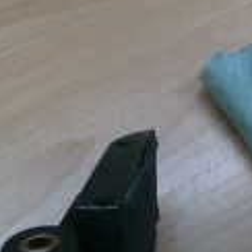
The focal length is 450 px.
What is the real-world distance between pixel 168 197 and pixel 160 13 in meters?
0.062

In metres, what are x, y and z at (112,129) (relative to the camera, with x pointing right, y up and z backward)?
(-0.003, -0.001, -0.129)

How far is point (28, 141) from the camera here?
0.430 ft

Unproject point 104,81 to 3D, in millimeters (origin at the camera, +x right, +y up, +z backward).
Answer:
(-6, 13, -137)

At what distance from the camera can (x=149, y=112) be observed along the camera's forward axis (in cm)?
13.0

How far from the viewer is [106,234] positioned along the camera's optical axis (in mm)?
72

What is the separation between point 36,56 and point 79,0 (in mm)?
25

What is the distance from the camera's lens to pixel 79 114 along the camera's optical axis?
133mm

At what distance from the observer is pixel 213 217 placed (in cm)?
11.2

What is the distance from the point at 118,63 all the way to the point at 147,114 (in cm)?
2.0

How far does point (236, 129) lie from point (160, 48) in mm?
36

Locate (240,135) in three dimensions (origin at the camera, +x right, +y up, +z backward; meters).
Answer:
(0.032, -0.003, -0.122)

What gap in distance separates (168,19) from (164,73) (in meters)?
0.021

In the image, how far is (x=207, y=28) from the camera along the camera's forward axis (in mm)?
141

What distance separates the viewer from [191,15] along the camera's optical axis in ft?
0.473

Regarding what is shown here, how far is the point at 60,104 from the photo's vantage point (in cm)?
13.5

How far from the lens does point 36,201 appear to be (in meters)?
0.122
